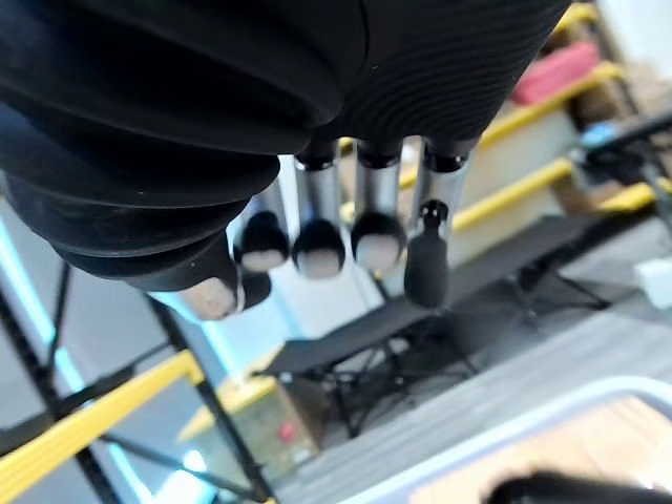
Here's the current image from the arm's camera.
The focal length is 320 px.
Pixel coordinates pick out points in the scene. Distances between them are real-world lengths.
The spot at (379, 139) and the spot at (268, 239) are 5.3 cm apart.
The distance from the camera to the spot at (198, 254) comes out to 8.7 cm.
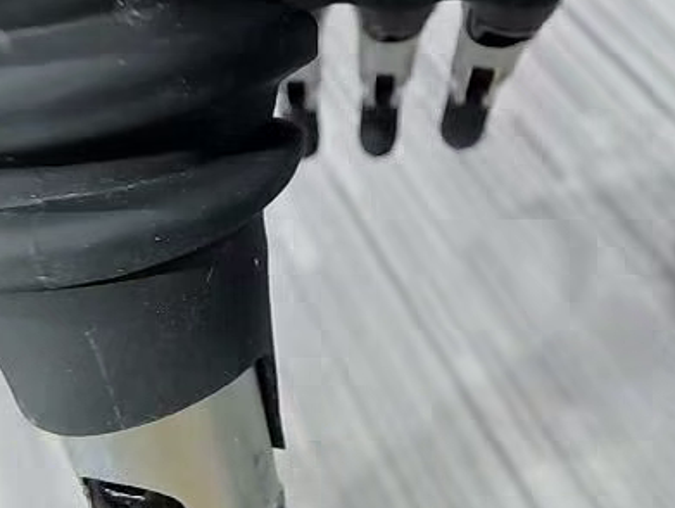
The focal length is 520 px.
The spot at (466, 61) and the spot at (233, 339) are 10.7 cm apart.
The distance from the camera to the spot at (358, 379) comes out to 60.5 cm.
